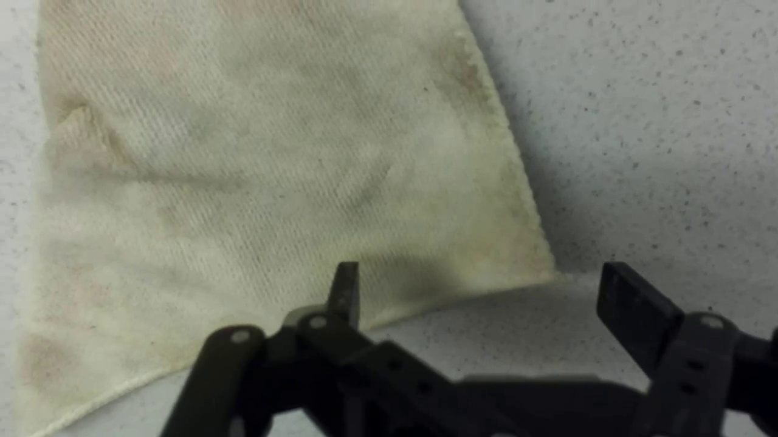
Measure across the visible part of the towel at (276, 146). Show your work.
Physical size ≈ 20.1 cm
Endpoints: (29, 222), (492, 81)
Apparent size = √((492 − 29)² + (222 − 81)²) = 484 px
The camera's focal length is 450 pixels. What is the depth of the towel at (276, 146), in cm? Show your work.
Depth = focal length × physical size ÷ apparent size = 450 × 20.1 ÷ 484 = 18.7 cm
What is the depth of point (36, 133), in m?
0.178
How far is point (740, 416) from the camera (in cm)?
22.1
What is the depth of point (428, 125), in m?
0.172
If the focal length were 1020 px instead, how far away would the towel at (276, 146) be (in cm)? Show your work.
Depth = focal length × physical size ÷ apparent size = 1020 × 20.1 ÷ 484 = 42.4 cm
